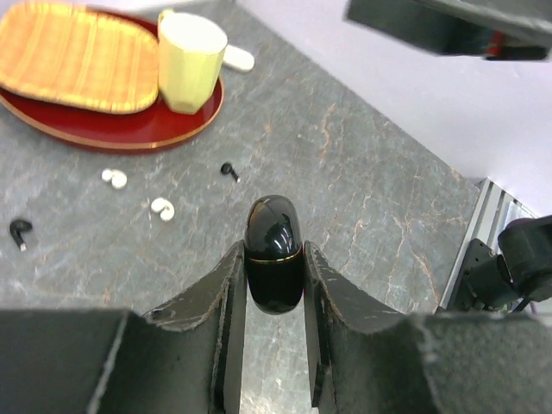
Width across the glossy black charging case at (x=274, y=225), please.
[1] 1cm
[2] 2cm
[2] 2cm
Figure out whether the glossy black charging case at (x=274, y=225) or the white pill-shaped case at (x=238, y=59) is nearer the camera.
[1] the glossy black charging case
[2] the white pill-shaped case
[1] the glossy black charging case
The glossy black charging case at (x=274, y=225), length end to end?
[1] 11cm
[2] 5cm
[2] 5cm
